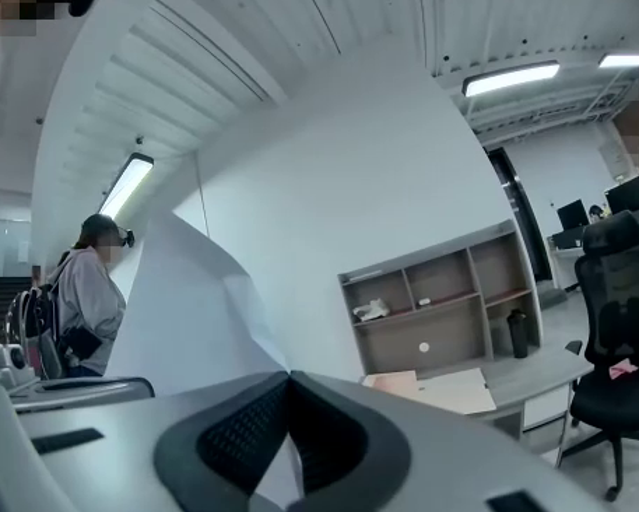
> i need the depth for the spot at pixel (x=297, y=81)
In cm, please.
approximately 140.3cm
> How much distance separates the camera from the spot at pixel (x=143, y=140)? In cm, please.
approximately 142.7cm
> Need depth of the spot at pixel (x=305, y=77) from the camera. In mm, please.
approximately 1380mm
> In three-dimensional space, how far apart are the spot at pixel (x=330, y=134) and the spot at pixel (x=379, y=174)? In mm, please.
approximately 426mm
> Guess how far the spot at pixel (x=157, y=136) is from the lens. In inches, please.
approximately 57.7in
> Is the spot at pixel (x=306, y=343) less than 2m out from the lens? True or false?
true
